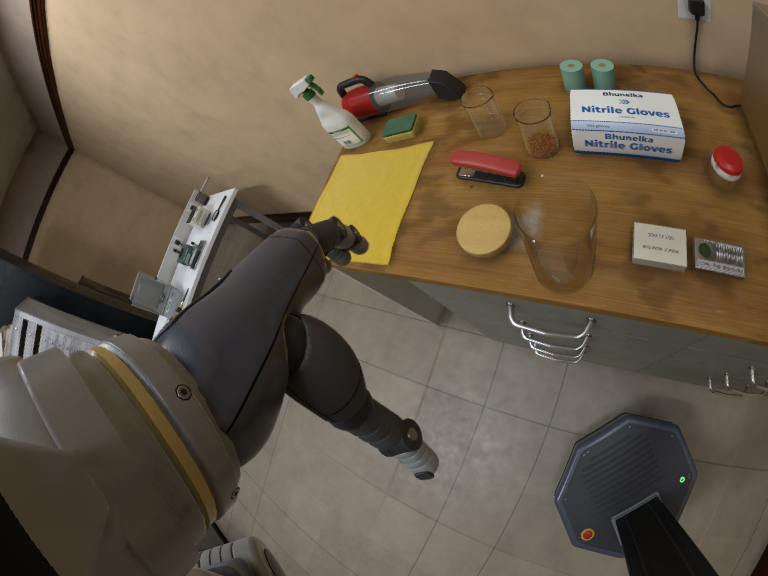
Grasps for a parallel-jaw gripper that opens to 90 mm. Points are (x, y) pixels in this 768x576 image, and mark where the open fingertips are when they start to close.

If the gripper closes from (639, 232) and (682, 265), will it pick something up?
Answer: No

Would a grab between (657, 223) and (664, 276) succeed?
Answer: Yes

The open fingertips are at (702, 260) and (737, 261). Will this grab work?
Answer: No

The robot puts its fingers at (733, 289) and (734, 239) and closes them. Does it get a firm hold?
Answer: Yes

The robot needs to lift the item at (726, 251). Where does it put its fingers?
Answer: [[716, 238], [719, 282]]

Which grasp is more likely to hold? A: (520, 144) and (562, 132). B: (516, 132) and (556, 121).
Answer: B

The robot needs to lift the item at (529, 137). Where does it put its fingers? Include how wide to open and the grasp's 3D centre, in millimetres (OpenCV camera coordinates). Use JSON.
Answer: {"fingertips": [[512, 131], [559, 132]], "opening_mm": 89, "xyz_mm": [267, -275, 453]}

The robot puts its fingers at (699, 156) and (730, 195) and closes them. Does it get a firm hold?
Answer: No

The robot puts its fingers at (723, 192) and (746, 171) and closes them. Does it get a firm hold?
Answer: No

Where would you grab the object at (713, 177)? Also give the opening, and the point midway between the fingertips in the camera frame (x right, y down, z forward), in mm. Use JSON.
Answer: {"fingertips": [[706, 156], [743, 183]], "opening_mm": 81, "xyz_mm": [556, -193, 252]}

